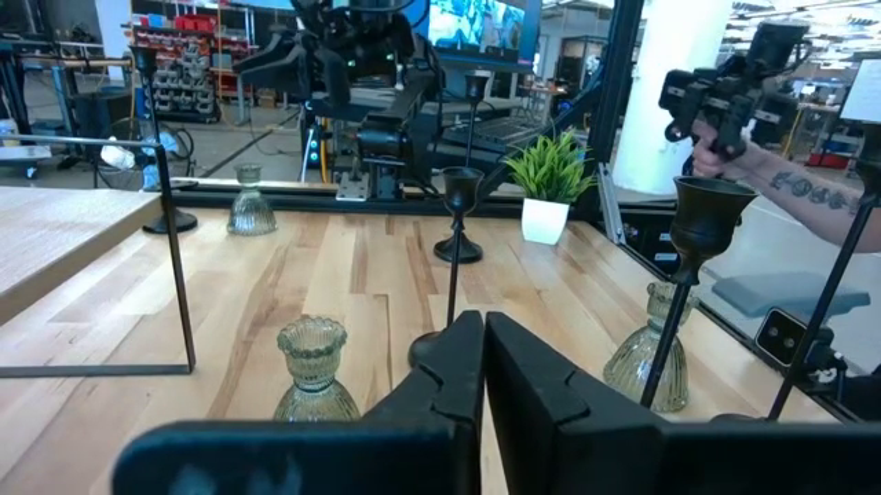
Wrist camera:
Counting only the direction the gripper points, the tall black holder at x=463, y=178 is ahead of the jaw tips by 27.2 cm.
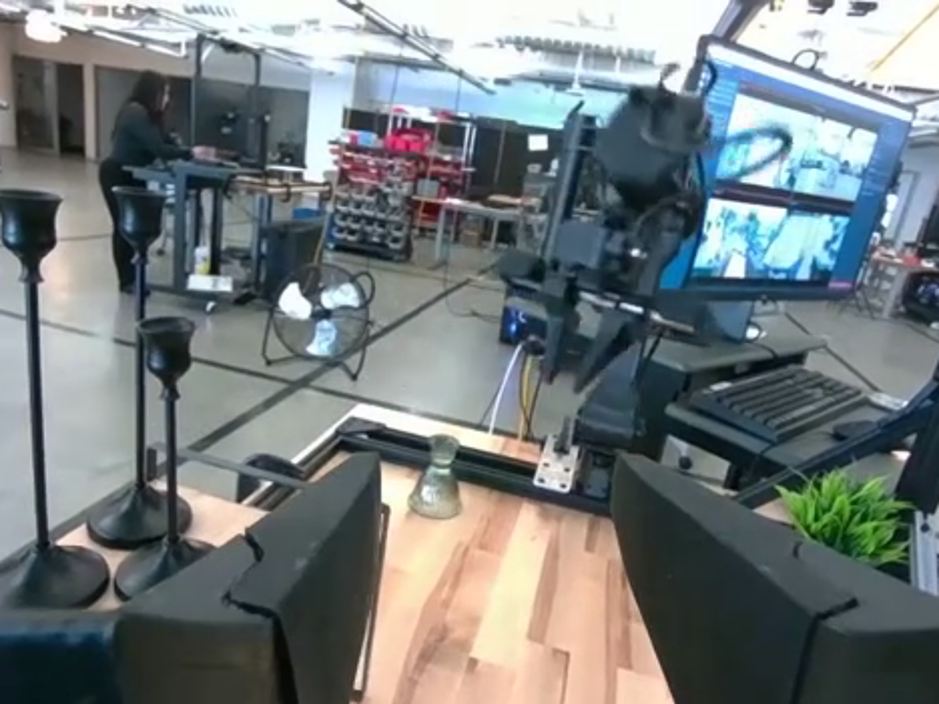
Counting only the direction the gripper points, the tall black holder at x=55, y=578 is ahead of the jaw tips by 20.1 cm.
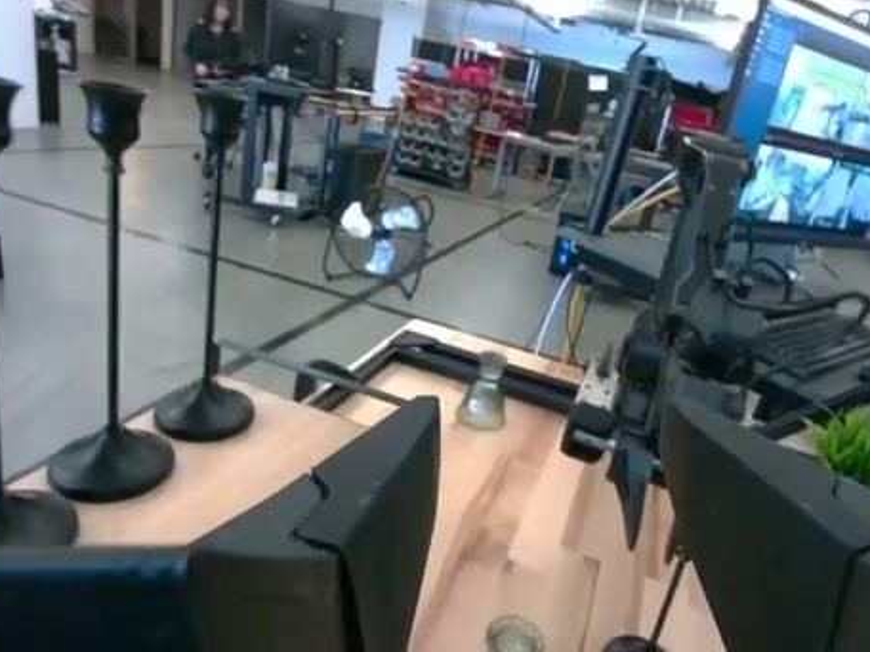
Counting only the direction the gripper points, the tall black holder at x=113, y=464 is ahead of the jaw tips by 20.6 cm.
